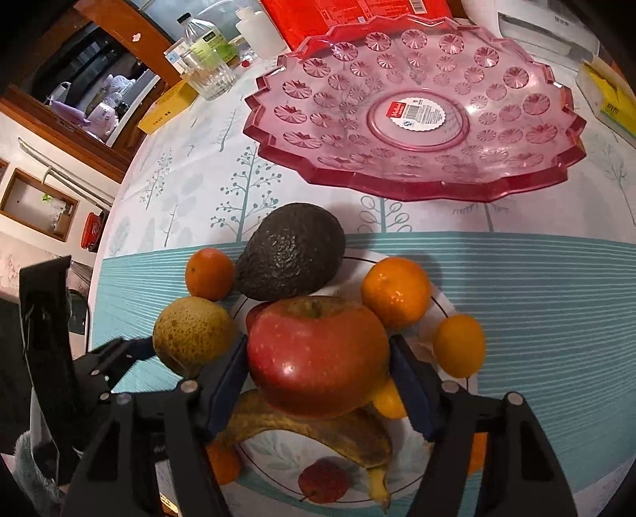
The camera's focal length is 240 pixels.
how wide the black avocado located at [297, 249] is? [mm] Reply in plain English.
55 millimetres
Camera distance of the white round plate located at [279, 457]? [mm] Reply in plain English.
The camera is 148 millimetres from the white round plate located at [279, 457].
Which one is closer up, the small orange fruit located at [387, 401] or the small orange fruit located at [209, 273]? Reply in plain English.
The small orange fruit located at [387, 401] is nearer.
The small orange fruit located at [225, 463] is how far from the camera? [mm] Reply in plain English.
Around 138 millimetres.
